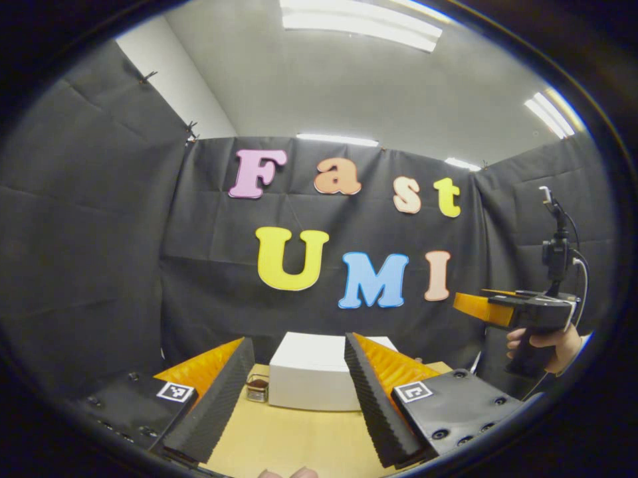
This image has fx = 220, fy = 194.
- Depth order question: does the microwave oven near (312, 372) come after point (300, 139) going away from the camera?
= no
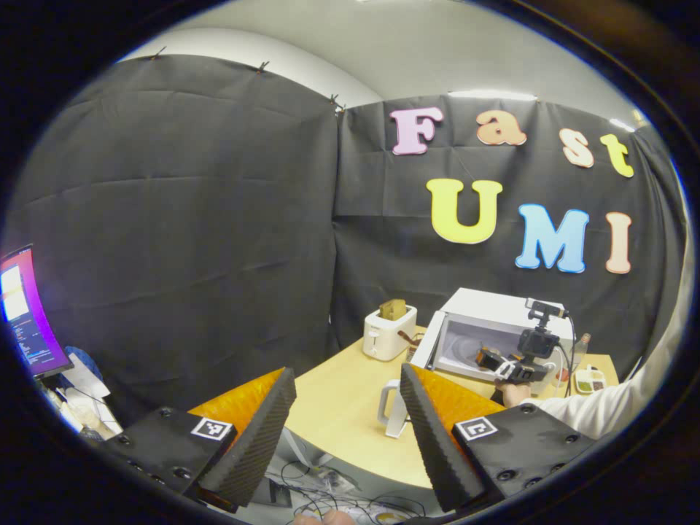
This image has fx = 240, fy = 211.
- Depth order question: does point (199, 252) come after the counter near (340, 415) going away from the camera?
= yes
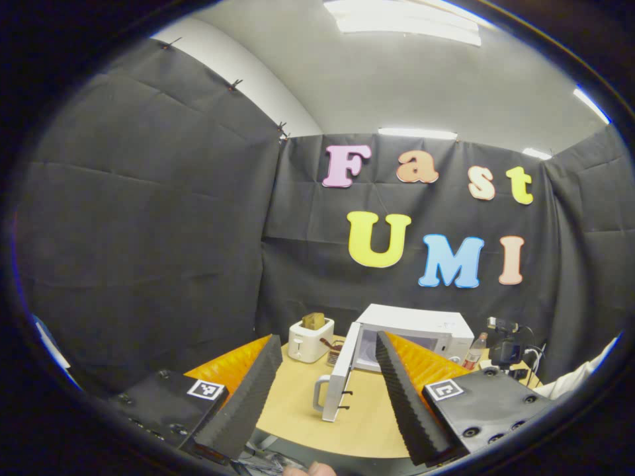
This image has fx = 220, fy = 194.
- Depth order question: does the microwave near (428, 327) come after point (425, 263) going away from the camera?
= no
